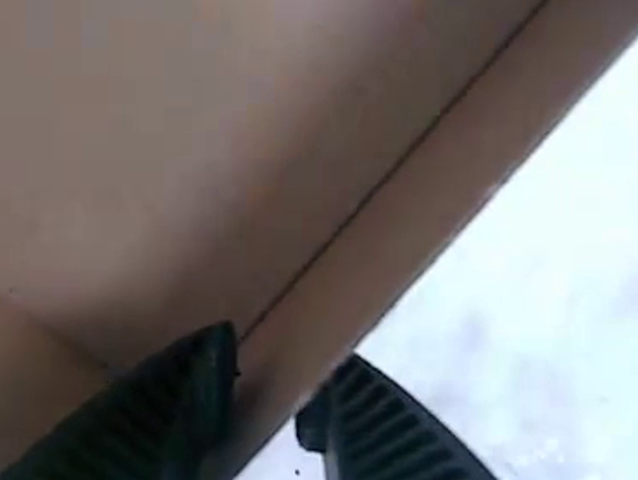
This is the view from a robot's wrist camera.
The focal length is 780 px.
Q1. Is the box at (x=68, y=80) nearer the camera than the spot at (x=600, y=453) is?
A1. Yes

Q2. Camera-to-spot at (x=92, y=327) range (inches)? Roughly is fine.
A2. 7

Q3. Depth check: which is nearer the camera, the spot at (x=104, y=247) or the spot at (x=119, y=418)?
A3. spot at (x=119, y=418)

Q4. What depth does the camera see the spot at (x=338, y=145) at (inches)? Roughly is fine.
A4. 7

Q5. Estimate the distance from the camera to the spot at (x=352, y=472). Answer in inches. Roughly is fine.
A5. 4

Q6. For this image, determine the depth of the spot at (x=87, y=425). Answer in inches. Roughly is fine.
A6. 4

